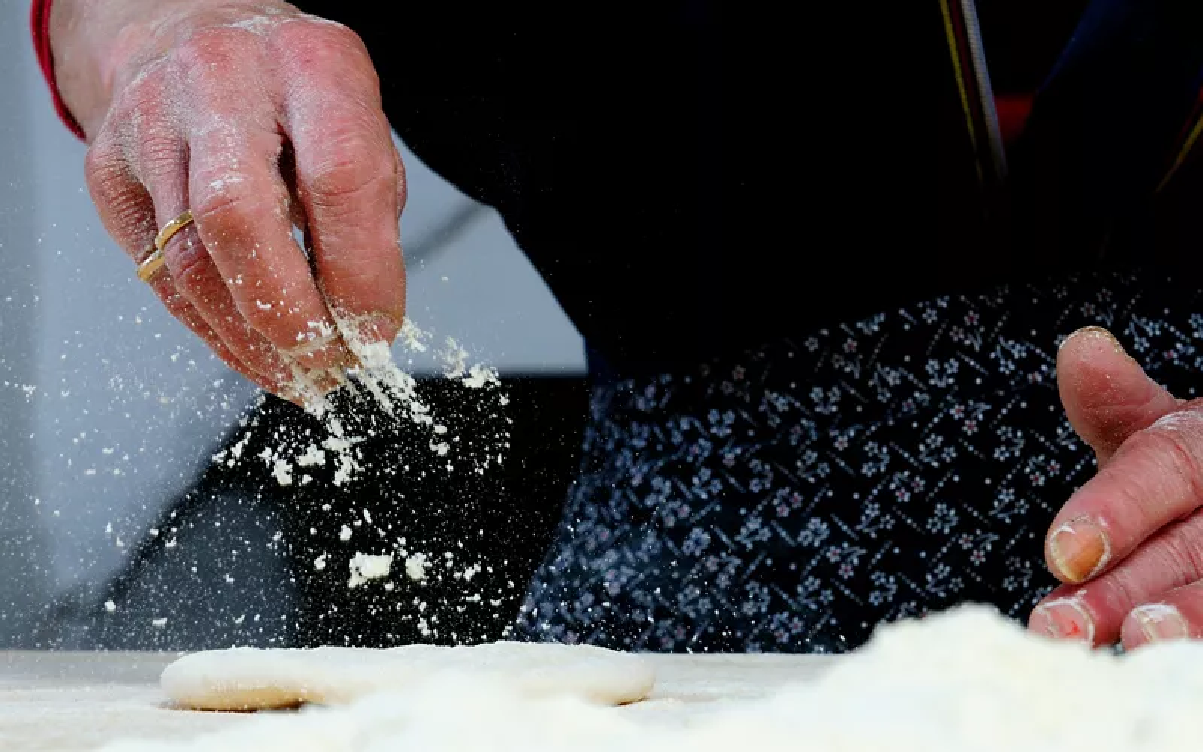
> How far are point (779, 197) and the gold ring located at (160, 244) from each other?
Somewhere around 0.220 meters.
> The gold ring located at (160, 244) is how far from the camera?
That's 0.438 meters.
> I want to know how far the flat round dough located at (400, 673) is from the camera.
Around 0.376 meters.
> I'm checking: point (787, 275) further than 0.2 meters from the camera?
Yes
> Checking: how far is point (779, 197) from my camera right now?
I'd say 0.564 meters.
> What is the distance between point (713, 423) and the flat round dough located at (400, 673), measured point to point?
approx 0.206 meters
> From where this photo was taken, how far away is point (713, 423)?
It's roughly 0.557 meters from the lens.
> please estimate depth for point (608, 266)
About 0.583 meters.
